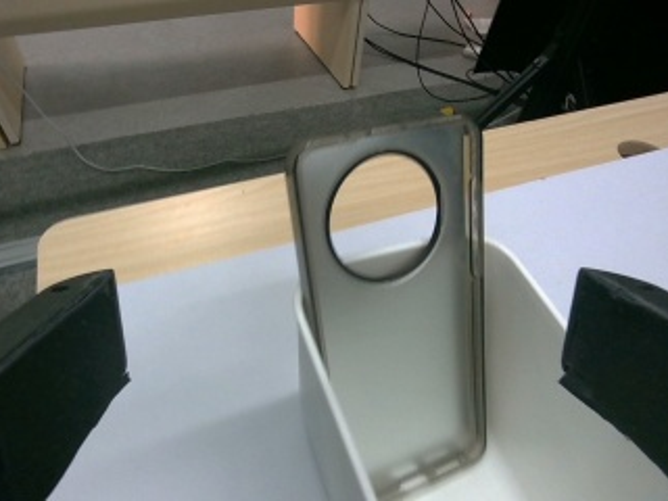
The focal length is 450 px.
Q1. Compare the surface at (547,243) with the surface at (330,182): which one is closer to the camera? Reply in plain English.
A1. The surface at (330,182) is nearer.

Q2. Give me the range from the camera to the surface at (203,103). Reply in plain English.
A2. Roughly 1.643 metres from the viewpoint.

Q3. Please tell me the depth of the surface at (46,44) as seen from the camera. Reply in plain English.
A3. Its depth is about 1.859 metres.

